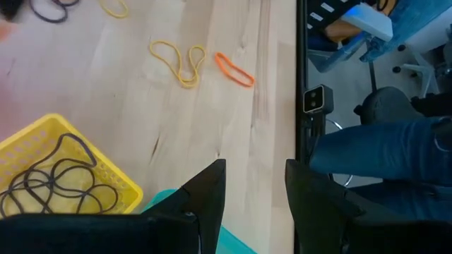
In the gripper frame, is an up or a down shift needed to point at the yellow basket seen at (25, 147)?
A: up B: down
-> B
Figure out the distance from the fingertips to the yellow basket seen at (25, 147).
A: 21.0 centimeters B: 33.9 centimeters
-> A
